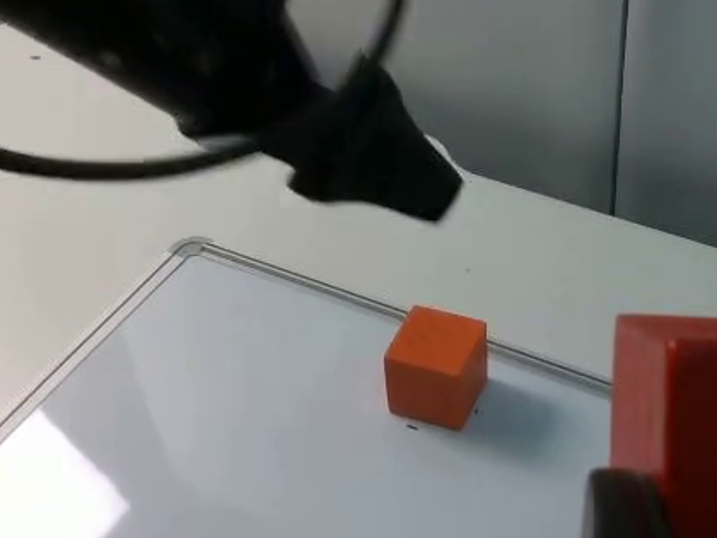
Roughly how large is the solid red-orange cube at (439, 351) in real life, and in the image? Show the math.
Physical span ≈ 6.7 cm
Edges: (422, 420), (449, 314)
Span in the image = √((449 - 422)² + (420 - 314)²) = 109 px
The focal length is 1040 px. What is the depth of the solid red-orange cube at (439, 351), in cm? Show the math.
Depth = focal length · physical span / span in the image = 1040 · 6.7 / 109 = 63.9 cm
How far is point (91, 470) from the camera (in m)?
0.63
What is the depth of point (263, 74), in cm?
38.7
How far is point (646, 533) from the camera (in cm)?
9.9
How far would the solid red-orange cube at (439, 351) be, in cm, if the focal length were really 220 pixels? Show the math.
Depth = focal length · physical span / span in the image = 220 · 6.7 / 109 = 13.5 cm
